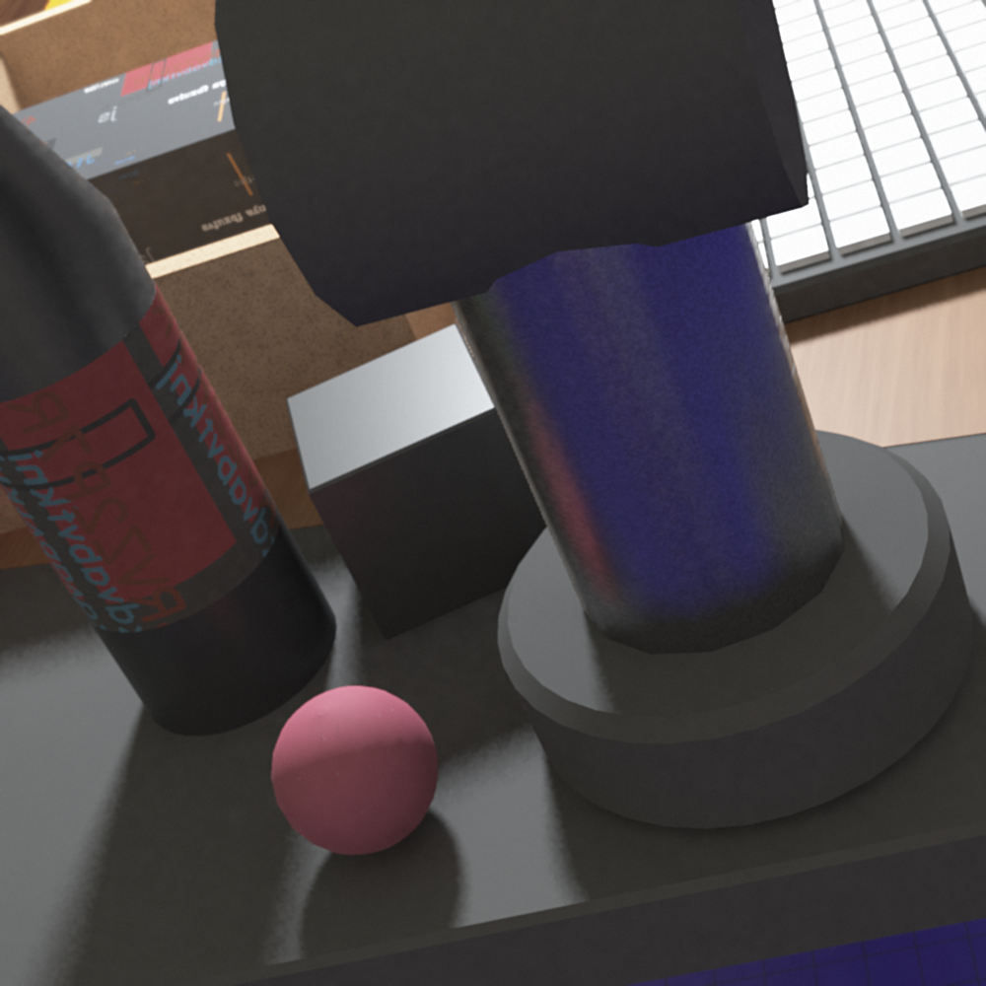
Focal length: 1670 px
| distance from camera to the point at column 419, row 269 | 30.7 cm |
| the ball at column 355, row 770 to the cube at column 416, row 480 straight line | 9.3 cm |
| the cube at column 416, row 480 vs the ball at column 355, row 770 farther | The cube |
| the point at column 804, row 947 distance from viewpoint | 36.8 cm |
